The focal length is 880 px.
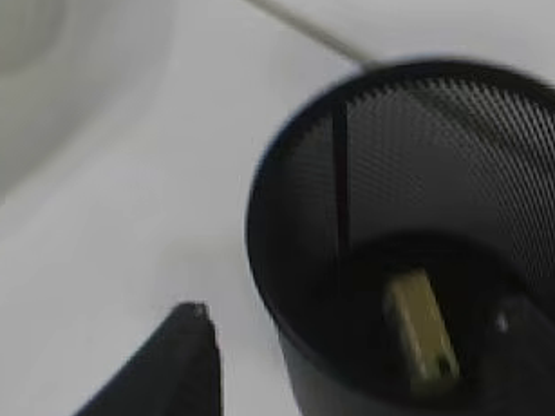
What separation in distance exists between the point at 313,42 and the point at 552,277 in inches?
5.51

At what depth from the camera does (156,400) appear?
0.305 feet

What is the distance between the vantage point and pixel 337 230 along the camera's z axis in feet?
0.86

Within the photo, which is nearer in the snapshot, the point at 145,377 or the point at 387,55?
the point at 145,377

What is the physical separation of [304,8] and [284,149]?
0.16 meters

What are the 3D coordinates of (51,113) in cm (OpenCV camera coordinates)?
(-8.1, -3.5, 32.9)

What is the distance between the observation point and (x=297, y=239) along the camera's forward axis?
0.24 metres

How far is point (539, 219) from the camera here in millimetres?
235

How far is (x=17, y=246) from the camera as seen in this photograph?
11.88 inches

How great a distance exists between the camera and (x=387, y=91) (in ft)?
0.68

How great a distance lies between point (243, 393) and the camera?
27.1cm

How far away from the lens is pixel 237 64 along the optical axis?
332 mm

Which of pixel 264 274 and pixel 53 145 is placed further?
pixel 53 145

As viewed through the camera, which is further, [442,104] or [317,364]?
[442,104]

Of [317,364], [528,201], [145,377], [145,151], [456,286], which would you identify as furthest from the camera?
[145,151]

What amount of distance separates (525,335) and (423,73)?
0.367 feet

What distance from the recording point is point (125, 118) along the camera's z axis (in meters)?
0.32

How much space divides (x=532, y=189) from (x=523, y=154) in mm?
14

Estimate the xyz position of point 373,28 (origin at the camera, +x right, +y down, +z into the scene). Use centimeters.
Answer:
(3.7, -7.0, 33.8)

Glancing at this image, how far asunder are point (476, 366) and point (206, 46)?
0.521ft

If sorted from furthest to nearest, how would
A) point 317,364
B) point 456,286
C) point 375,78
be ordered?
point 456,286 > point 375,78 > point 317,364

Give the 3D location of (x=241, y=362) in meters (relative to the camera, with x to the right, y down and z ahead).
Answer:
(-0.011, 0.047, 0.276)
